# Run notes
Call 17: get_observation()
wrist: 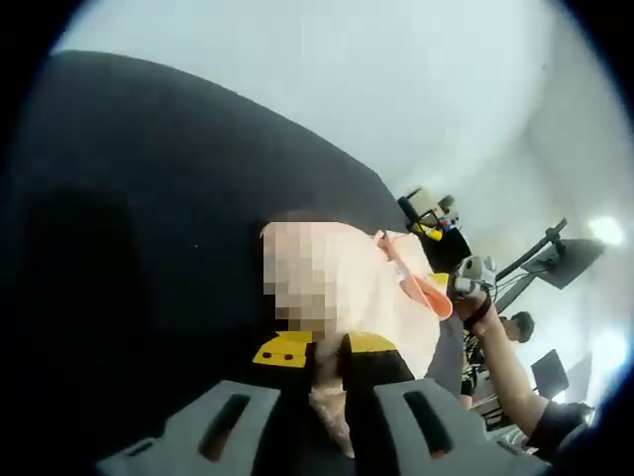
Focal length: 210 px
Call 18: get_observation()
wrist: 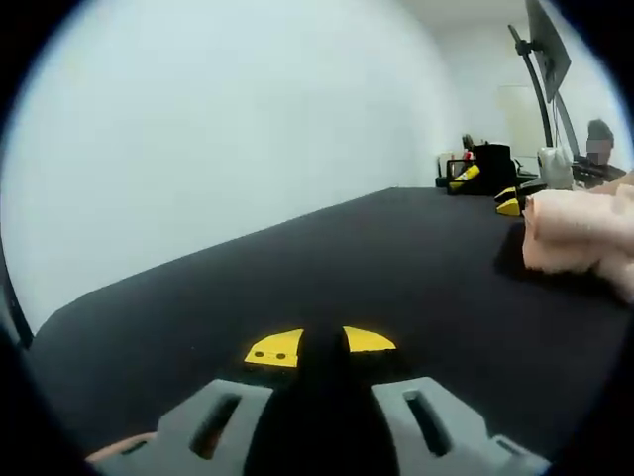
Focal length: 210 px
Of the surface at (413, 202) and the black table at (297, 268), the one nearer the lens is the black table at (297, 268).
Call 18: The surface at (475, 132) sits 153.4 cm from the camera.
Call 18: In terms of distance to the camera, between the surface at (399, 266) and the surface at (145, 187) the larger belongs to the surface at (145, 187).
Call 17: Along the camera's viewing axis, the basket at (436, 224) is 66.1 cm out.
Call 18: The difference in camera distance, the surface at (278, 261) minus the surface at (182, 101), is -4.7 cm.
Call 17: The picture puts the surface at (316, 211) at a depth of 22.8 cm.
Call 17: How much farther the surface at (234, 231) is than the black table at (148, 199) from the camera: 4.1 cm.
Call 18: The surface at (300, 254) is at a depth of 26.6 cm.
